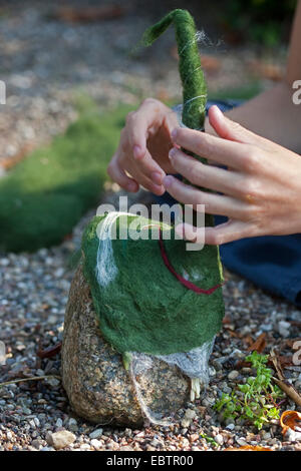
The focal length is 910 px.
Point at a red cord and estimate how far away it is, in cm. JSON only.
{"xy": [179, 276], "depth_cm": 94.1}
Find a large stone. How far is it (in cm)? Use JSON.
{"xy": [108, 371], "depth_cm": 95.7}
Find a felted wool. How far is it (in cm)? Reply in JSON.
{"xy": [142, 266], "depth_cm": 94.6}
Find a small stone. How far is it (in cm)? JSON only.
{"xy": [60, 439], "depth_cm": 94.3}
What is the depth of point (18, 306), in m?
1.258
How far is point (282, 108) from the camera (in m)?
1.253
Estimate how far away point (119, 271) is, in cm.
94.9
